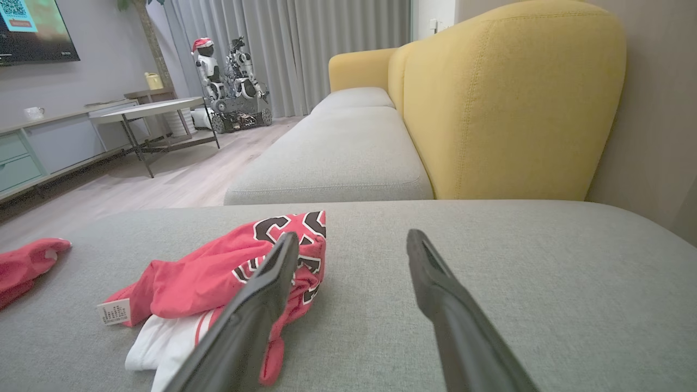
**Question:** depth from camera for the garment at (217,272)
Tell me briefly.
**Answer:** Depth: 9.5 inches.

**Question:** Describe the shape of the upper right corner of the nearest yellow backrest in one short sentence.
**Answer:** The corner is smoothly rounded.

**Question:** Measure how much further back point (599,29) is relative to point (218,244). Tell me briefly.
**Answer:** Depth difference is 5.5 inches.

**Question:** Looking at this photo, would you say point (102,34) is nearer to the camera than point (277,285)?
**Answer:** no

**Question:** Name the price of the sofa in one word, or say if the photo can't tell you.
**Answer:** Unknown

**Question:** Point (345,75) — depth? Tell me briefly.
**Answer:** 106.0 inches, roughly.

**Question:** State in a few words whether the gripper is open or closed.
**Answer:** It is open.

